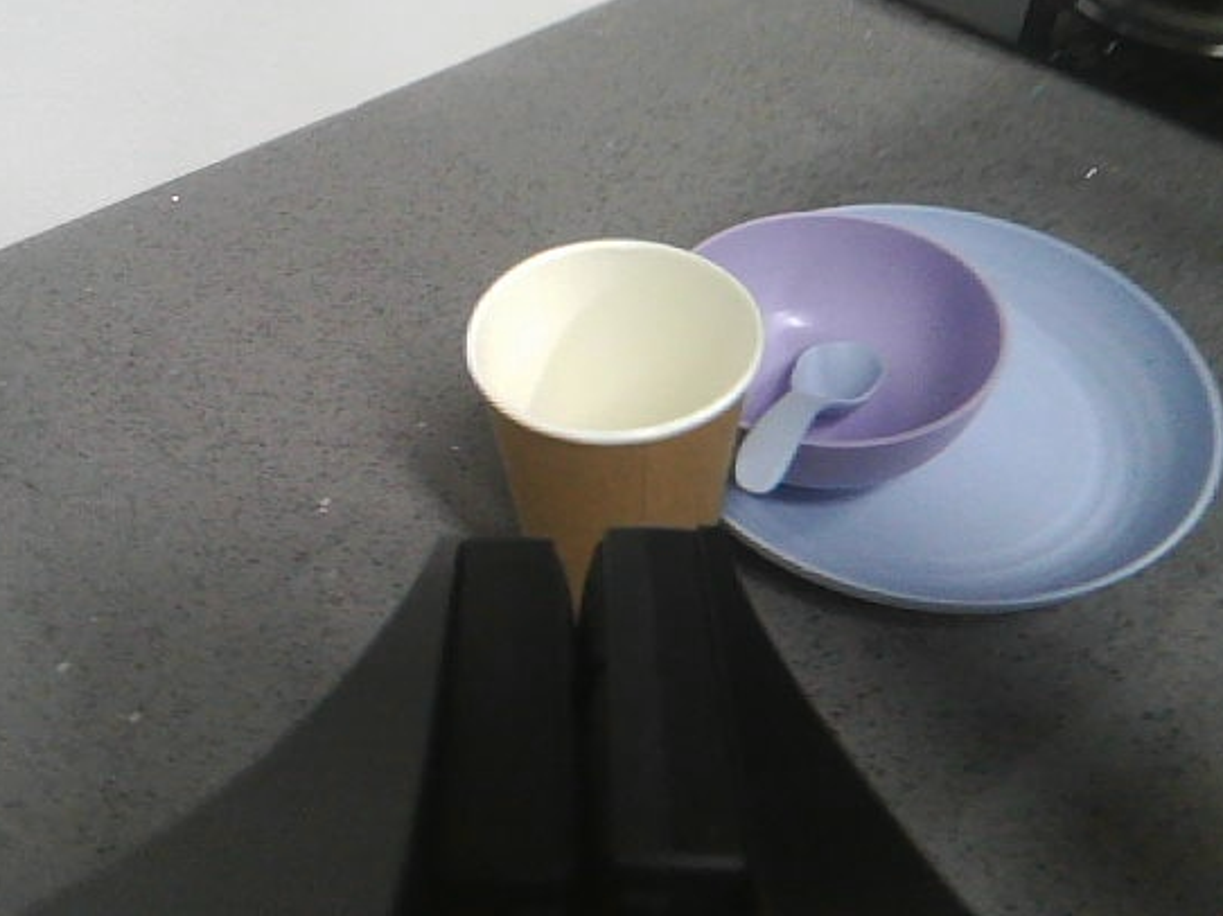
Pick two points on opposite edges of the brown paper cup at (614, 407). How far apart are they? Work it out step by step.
Real size ≈ 8.1 cm
Edges: (499, 445), (756, 361)
Size in the image = √((756 - 499)² + (445 - 361)²) = 270 px
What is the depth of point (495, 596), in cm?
10.3
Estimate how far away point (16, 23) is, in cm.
54.1
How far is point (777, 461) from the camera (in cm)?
36.5
